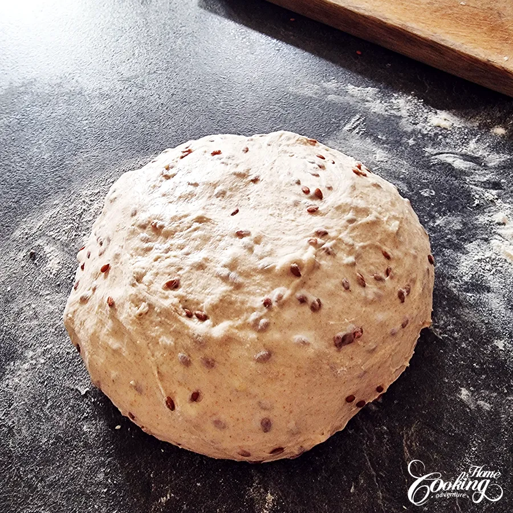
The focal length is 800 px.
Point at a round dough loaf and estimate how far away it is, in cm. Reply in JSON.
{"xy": [249, 294], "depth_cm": 32.8}
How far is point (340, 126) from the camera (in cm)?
47.1
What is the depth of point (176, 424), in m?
0.33
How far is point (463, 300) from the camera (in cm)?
39.0
